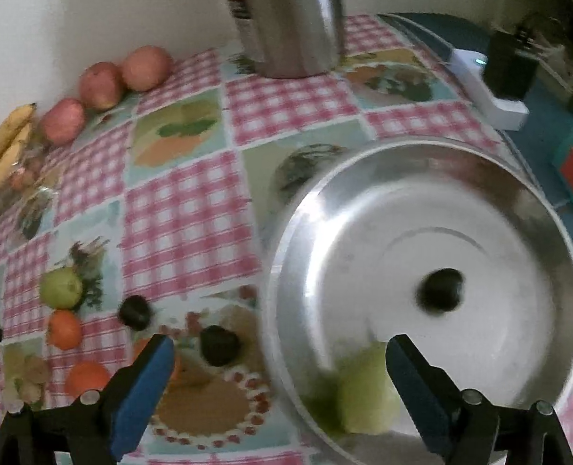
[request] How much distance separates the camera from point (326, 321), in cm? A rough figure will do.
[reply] 18 cm
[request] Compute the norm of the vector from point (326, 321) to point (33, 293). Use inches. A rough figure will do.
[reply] 13 in
